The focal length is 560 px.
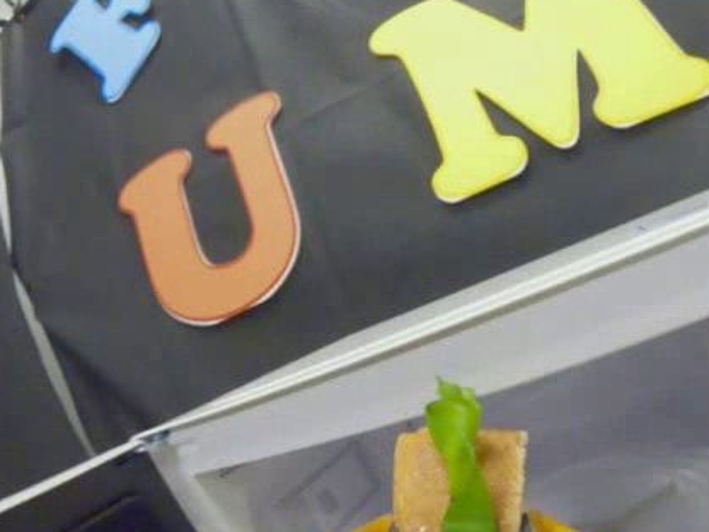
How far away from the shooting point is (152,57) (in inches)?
32.22

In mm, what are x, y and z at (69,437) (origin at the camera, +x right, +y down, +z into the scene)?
(-570, 358, 907)

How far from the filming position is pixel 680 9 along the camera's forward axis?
475mm

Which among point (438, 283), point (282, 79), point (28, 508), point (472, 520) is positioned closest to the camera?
point (472, 520)

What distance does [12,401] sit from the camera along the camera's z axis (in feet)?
2.833

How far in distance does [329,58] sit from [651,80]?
16.23 inches

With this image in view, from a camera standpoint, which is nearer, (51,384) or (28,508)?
(28,508)

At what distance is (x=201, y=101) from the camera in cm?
77.7

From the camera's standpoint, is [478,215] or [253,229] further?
[253,229]

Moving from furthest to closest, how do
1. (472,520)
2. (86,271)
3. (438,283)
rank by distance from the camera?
(86,271) > (438,283) > (472,520)

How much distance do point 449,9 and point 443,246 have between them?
345 mm

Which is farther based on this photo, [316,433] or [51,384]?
[51,384]

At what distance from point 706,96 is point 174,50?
0.773m

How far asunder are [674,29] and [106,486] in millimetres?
685

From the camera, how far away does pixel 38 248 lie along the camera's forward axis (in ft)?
3.068

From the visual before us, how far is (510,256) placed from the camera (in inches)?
22.97

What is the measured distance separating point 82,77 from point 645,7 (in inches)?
36.92

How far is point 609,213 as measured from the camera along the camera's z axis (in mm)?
531

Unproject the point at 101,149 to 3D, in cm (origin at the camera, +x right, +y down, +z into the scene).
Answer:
(-45.0, -23.4, 86.5)

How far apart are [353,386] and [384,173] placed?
1.605ft

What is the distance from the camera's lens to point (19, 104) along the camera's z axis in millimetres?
968

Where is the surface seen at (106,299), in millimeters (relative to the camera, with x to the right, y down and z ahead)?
(-429, 57, 867)

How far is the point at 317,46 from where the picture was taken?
699 millimetres
